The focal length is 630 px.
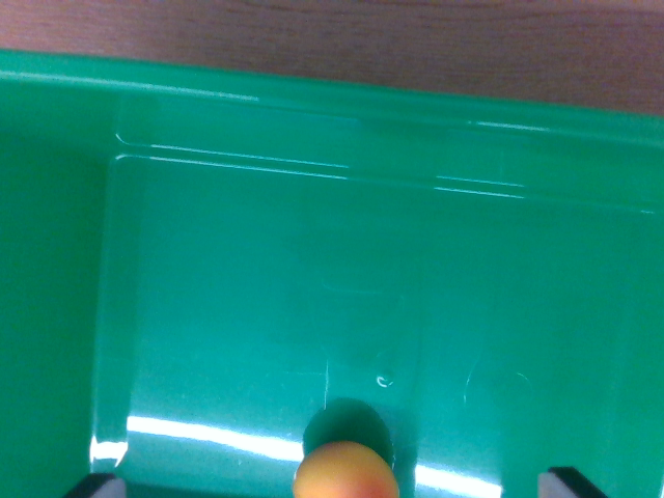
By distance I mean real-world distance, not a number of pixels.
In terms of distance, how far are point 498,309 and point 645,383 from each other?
0.311 feet

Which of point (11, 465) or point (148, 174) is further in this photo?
point (148, 174)

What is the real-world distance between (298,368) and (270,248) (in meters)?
0.07

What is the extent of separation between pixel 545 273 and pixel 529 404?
7.7cm

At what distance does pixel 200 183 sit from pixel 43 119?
0.304ft

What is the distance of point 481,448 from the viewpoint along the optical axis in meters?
0.38

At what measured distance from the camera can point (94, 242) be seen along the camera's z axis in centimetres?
36.4

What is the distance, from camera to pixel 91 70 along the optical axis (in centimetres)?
23.6

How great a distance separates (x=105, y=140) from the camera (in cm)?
34.6

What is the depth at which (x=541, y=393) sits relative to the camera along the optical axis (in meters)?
0.37

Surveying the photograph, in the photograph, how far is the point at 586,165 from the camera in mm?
276

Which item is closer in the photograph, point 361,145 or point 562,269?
point 361,145

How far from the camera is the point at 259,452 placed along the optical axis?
1.252ft

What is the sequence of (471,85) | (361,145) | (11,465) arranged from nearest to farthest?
1. (361,145)
2. (11,465)
3. (471,85)

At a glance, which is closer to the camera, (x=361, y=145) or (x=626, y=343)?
(x=361, y=145)

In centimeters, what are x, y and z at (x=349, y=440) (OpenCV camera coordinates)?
(0.7, 11.0, 37.9)

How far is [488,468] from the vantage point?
1.239 feet

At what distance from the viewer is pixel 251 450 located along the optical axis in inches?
15.03

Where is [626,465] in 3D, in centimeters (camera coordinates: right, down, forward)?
(17.0, 12.3, 37.5)

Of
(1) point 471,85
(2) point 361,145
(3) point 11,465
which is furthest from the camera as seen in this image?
(1) point 471,85

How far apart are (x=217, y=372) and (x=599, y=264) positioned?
22.9 cm

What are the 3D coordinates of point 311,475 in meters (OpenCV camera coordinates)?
(-0.005, 0.046, 0.132)

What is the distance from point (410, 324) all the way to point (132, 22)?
234 mm
